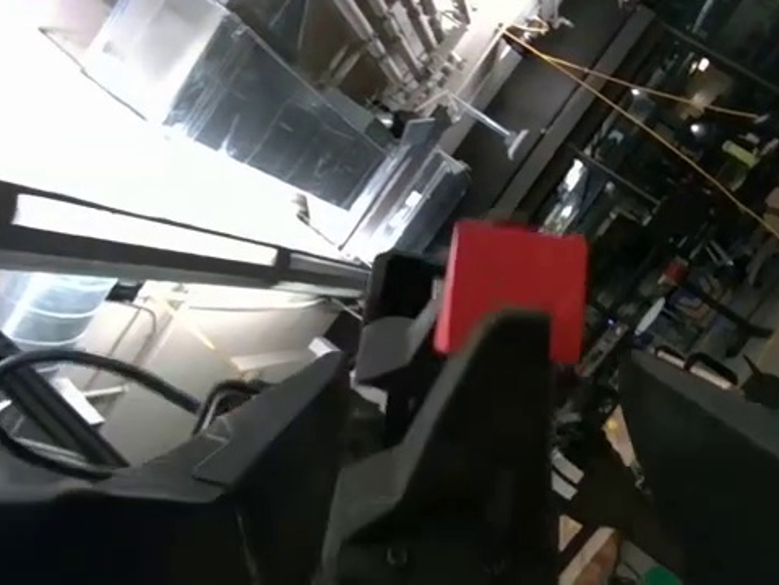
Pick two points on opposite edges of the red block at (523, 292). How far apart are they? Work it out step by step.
True span: about 2.9 cm
Edge pixels: (444, 285), (585, 298)
Span in the image = sqrt((585 - 444)^2 + (298 - 285)^2) = 142 px
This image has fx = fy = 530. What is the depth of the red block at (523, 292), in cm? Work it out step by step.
Distance = focal length * true span / span in the image = 530 * 2.9 / 142 = 10.8 cm
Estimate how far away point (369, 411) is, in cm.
18.9
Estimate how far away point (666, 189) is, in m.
4.423
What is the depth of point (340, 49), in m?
2.501
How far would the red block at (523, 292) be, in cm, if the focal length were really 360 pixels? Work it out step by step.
Distance = focal length * true span / span in the image = 360 * 2.9 / 142 = 7.4 cm
